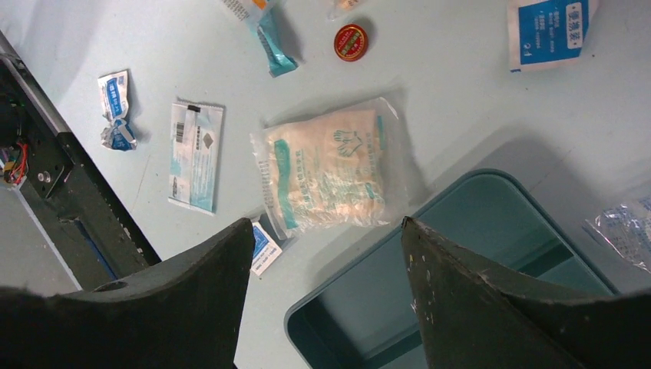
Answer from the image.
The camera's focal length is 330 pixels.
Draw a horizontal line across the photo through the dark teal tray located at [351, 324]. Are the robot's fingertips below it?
no
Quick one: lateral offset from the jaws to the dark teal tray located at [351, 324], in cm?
2.0 cm right
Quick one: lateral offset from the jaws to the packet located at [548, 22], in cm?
13.7 cm right
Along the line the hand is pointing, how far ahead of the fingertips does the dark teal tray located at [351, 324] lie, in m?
approximately 0.006 m
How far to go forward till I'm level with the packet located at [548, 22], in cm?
approximately 12.5 cm
